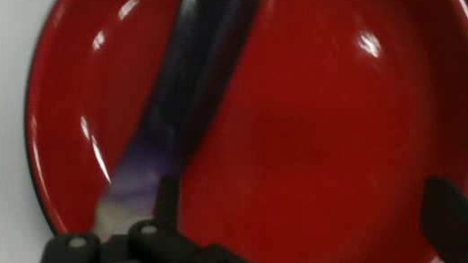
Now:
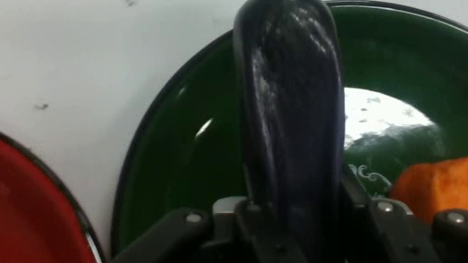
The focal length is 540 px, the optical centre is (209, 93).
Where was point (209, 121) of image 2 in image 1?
out of view
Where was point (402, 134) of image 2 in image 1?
out of view
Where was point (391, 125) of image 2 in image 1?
out of view
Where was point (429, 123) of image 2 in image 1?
out of view
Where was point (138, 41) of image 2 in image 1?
out of view
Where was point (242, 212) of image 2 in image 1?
on the gripper
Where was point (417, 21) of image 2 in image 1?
out of view
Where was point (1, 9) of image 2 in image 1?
out of view
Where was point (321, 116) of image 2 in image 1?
out of view
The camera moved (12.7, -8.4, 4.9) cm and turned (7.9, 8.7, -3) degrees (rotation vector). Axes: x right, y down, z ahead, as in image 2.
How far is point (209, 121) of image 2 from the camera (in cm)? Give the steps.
Match in image 1: out of view, so can't triangulate
Estimated depth: about 27.7 cm
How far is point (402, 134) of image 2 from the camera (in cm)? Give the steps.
Match in image 1: out of view, so can't triangulate
Estimated depth: about 28.1 cm
